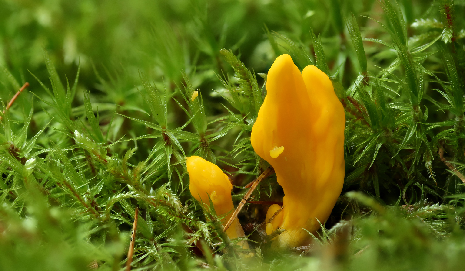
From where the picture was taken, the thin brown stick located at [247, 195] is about 0.10 metres away.
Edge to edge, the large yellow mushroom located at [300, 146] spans 0.02 metres.
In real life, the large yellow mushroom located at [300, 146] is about 0.04 metres long.
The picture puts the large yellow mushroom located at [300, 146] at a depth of 0.09 metres.
